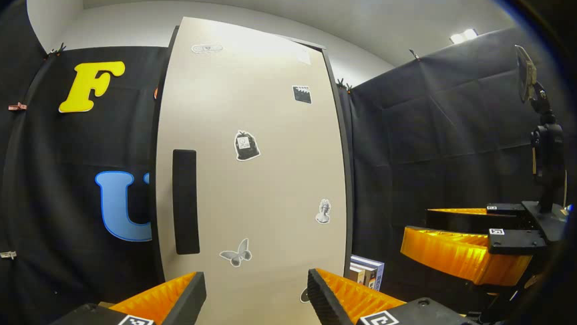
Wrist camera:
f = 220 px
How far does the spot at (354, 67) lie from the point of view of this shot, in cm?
177.8 cm
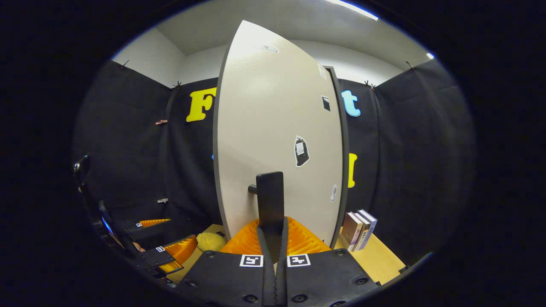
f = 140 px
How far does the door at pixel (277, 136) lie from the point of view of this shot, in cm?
16.8 cm
